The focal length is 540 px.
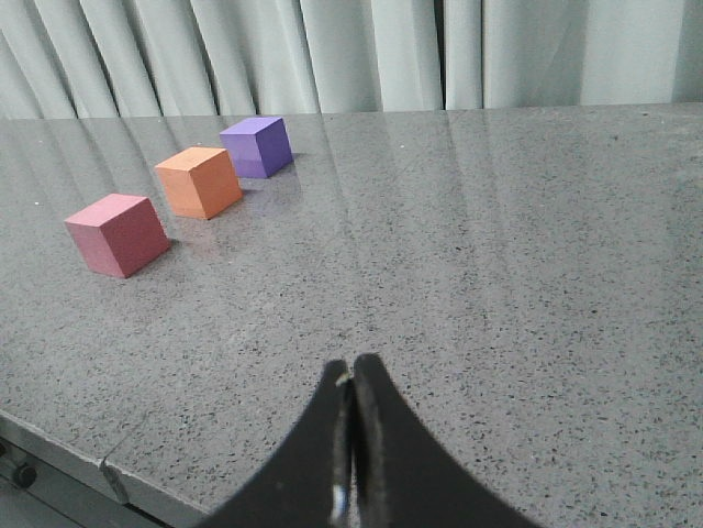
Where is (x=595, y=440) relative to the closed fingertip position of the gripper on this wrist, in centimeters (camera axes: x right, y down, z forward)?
(11.5, 5.9, 14.5)

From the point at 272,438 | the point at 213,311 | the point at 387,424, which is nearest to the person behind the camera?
the point at 387,424

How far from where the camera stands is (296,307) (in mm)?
411

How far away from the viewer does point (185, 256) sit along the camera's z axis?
20.53 inches

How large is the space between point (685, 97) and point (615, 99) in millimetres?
71

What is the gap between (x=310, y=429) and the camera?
0.276 feet

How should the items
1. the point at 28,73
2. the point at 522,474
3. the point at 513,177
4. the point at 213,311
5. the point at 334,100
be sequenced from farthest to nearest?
the point at 28,73 → the point at 334,100 → the point at 513,177 → the point at 213,311 → the point at 522,474

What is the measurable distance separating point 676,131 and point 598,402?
38.0cm

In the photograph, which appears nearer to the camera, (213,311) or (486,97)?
(213,311)

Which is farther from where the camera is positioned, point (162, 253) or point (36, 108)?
point (36, 108)

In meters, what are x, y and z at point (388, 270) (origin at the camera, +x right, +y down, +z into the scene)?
(0.026, 0.014, 0.430)

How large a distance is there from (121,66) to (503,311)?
92.9 cm

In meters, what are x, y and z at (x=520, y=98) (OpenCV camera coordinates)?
(0.210, -0.197, 0.693)

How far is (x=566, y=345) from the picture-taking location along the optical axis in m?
0.320

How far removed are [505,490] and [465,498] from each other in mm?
209

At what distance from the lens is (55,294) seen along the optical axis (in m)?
0.510

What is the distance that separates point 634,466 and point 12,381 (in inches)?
16.25

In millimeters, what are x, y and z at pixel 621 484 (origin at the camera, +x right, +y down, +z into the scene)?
(118, 103, 241)

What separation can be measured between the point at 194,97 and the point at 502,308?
0.798 metres

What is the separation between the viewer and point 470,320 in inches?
14.01

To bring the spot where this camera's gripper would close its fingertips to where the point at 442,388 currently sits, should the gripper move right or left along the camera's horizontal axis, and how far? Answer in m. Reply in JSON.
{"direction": "right", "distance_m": 0.049}

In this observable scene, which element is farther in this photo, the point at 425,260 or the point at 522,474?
the point at 425,260

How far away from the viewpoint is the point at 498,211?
47.5cm

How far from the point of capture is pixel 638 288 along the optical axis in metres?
0.350

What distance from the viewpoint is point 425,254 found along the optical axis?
0.438 metres

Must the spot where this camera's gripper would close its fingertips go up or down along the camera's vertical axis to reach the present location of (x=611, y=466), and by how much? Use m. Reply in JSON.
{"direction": "down", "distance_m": 0.066}

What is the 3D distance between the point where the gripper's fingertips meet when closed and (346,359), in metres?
0.234
